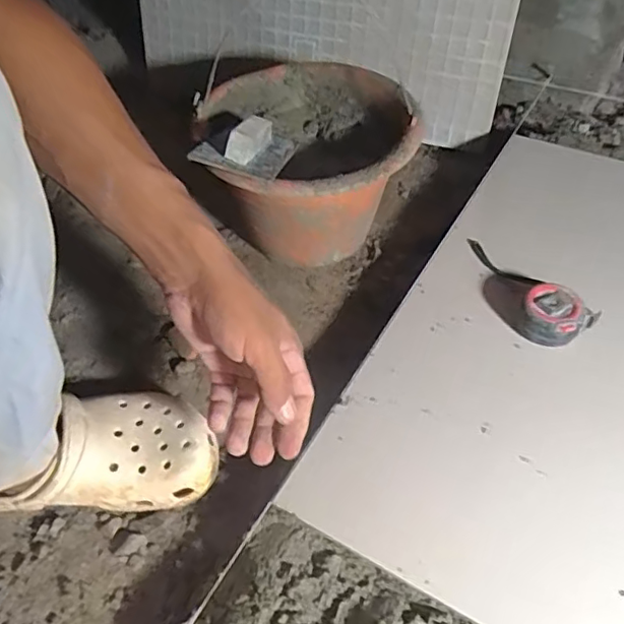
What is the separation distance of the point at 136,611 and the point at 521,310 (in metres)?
0.438

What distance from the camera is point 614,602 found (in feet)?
1.372

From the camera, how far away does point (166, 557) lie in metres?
0.508

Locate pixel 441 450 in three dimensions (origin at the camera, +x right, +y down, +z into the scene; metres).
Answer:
(0.112, 0.120, 0.505)

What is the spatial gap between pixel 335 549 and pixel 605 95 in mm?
758

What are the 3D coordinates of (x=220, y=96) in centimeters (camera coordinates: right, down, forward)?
(-10.6, -24.9, 67.6)

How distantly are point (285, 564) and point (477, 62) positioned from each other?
2.297ft

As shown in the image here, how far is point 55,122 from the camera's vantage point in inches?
15.18

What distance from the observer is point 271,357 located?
398 millimetres

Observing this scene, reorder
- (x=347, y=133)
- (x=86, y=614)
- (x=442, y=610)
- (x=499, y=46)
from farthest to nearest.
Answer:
(x=499, y=46), (x=347, y=133), (x=86, y=614), (x=442, y=610)

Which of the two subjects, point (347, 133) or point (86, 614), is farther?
point (347, 133)

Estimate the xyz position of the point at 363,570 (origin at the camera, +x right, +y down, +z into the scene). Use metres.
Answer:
(0.040, 0.204, 0.461)

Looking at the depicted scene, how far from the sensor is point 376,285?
2.289 ft

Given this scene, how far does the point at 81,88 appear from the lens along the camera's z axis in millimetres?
388

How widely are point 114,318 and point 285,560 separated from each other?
357 millimetres

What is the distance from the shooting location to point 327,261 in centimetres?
70.9

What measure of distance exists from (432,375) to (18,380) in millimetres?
351

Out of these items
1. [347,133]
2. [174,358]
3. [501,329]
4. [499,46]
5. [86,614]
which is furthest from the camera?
[499,46]

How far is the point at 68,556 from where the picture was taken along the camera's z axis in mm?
515

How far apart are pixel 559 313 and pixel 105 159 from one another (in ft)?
1.340

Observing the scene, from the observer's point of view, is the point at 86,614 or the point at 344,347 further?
the point at 344,347

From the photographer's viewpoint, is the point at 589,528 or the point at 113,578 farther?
the point at 113,578

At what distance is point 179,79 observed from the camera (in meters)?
0.955
